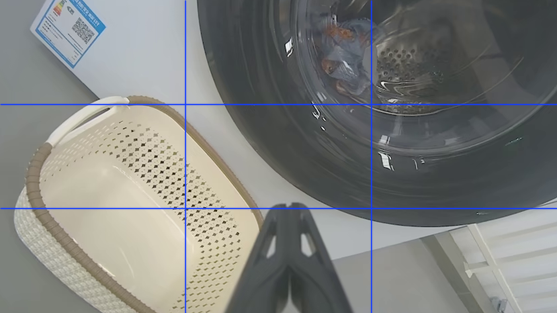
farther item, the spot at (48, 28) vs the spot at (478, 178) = the spot at (48, 28)
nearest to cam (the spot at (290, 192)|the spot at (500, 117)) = the spot at (500, 117)
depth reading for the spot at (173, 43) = 400 mm
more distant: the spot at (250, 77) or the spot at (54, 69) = the spot at (54, 69)
